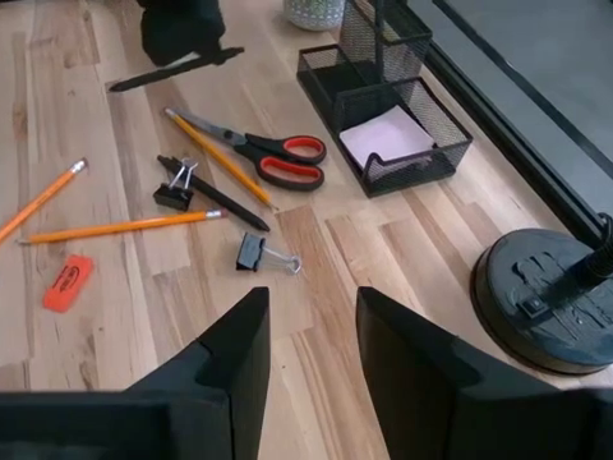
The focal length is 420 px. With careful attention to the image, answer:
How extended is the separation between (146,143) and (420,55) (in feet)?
0.989

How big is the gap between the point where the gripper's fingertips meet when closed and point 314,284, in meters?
0.253

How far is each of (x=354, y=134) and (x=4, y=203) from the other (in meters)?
0.354

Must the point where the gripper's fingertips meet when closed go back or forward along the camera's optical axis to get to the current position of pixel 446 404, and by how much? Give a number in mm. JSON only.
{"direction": "back", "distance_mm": 47}

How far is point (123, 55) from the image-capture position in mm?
510

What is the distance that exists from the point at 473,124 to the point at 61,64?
503 millimetres

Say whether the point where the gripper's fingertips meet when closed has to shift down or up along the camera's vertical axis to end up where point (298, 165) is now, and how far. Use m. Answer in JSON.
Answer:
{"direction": "up", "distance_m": 0.085}

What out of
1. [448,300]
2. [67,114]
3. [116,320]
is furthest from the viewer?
[67,114]

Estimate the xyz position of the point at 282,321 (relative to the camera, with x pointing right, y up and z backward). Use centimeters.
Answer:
(-2.0, -7.5, -34.0)

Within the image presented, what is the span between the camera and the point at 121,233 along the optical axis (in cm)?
36.7

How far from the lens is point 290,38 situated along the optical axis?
1.840ft

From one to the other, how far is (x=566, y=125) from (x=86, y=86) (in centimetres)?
198.8

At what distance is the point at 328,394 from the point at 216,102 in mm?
339

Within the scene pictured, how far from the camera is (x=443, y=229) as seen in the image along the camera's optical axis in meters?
0.410

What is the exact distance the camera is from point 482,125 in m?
0.493

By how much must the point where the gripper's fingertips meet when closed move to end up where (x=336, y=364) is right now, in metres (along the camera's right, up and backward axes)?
(0.020, -0.087, -0.217)

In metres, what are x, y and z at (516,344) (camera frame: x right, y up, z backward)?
(0.165, -0.090, -0.337)

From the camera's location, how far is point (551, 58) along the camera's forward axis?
214.6cm

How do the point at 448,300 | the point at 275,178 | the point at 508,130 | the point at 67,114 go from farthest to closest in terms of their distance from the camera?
1. the point at 508,130
2. the point at 67,114
3. the point at 275,178
4. the point at 448,300

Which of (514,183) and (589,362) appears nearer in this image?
(589,362)

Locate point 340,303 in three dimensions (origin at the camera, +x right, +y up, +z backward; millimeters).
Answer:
(28, -62, -354)

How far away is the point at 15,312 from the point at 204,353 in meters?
0.333

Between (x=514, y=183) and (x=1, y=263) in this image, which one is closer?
(x=1, y=263)

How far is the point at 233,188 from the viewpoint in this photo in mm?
409

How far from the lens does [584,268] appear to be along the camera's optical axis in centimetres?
35.1

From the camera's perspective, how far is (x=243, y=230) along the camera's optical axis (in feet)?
1.258
